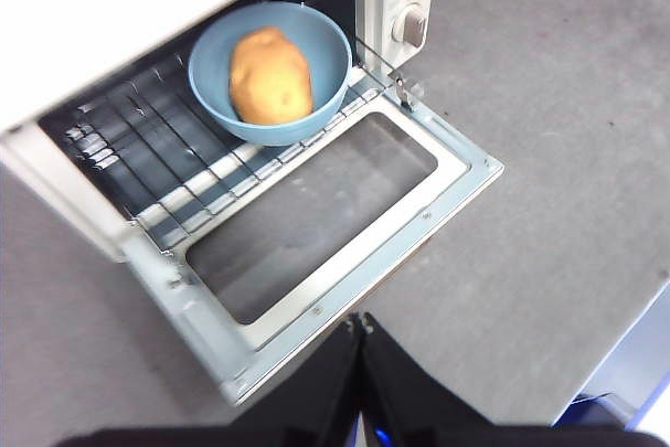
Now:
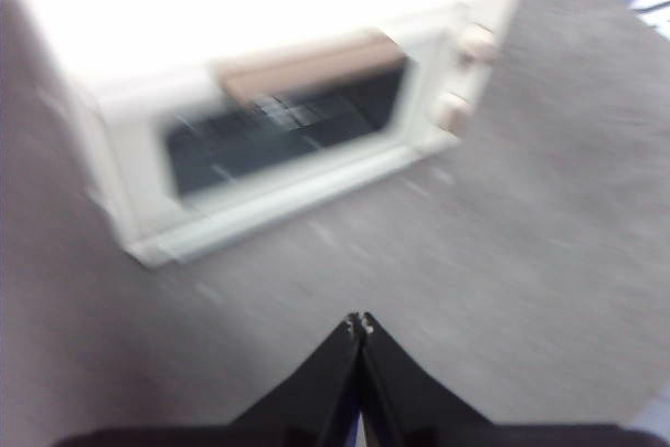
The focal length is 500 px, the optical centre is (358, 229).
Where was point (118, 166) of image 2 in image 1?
[58, 192]
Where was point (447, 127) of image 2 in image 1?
[405, 39]
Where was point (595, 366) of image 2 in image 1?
[601, 260]
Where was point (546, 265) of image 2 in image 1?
[539, 163]
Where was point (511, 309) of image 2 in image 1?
[507, 220]
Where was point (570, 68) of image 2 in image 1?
out of view
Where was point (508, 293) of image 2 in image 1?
[501, 203]
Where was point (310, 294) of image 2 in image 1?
[300, 253]
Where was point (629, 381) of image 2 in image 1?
[639, 266]
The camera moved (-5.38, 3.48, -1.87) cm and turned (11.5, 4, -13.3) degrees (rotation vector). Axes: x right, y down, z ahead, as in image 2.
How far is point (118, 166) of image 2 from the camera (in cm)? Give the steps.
Same point in image 1: (58, 192)
Lens distortion: small
With the camera's turn undone = (58, 192) rotated by (-11.5, -4, 13.3) degrees = (17, 217)
Parallax in x = 17 - 118 = -101 px
Pixels from centre = 17 - 358 = -341 px
Depth = (focal length × move right - pixels from centre × move ahead) / parallax = (500 × (-5.38) - (-341) × (-1.87)) / (-101) = (-2690 - 637.67) / (-101) = -3327.67 / (-101) = 32.9 cm
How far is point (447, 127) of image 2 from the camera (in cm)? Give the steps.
Same point in image 1: (405, 39)
Lens distortion: small
With the camera's turn undone = (405, 39) rotated by (-11.5, -4, 13.3) degrees = (397, 158)
Parallax in x = 397 - 447 = -50 px
Pixels from centre = 397 - 358 = 39 px
Depth = (focal length × move right - pixels from centre × move ahead) / parallax = (500 × (-5.38) - 39 × (-1.87)) / (-50) = (-2690 - (-72.93)) / (-50) = -2617.07 / (-50) = 52.3 cm
